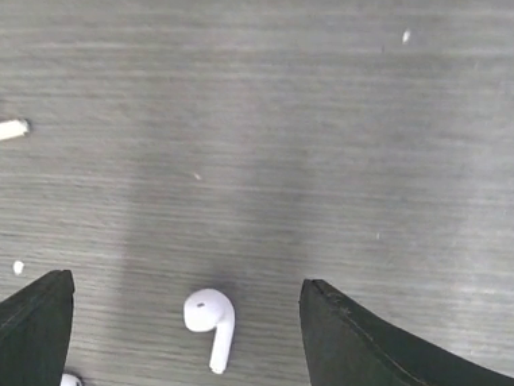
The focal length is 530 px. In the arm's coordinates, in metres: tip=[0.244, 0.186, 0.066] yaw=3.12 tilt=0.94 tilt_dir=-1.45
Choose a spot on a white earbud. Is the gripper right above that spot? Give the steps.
White earbud: at (208, 311)
Going straight down, the gripper lands at: (210, 285)
Gap right in the image: about 0.001 m
Gap up in the image: about -0.009 m
Image right, in the arm's axes = (cos(yaw), sin(yaw)) = (cos(3.12), sin(3.12)) = (-1.000, 0.022)
Image up, in the arm's axes = (-sin(yaw), cos(yaw)) = (-0.022, -1.000)
Move = gap right * image right + gap up * image up = 0.001 * (-1.000, 0.022) + (-0.009) * (-0.022, -1.000) = (-0.001, 0.009) m
Goal = tip + move = (0.244, 0.186) + (-0.001, 0.009) = (0.243, 0.195) m
Length of the move = sqrt((-0.001)^2 + 0.009^2) = 0.009 m
Lined up (within 0.02 m)? 0.009 < 0.02, so yes
